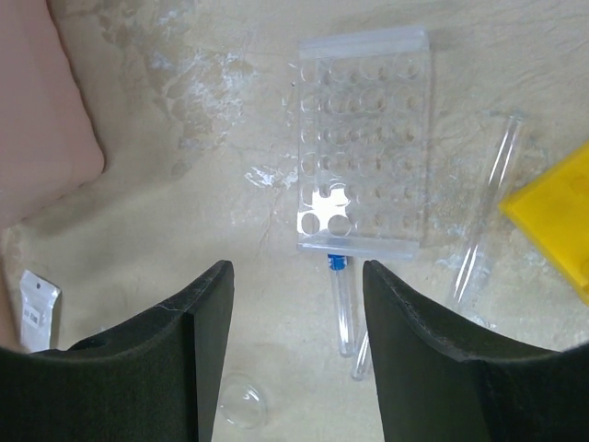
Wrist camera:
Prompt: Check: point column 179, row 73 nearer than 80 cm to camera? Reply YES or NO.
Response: YES

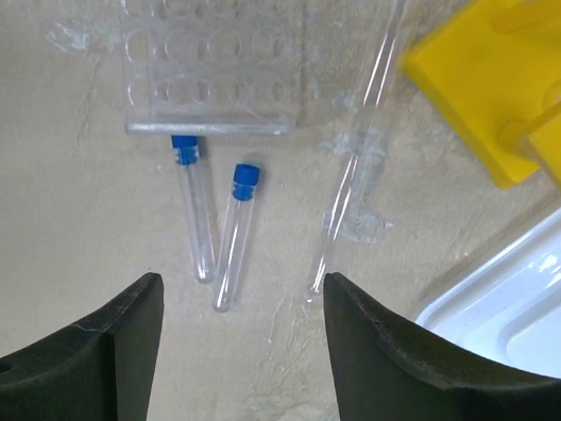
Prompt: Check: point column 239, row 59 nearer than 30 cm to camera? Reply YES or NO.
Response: YES

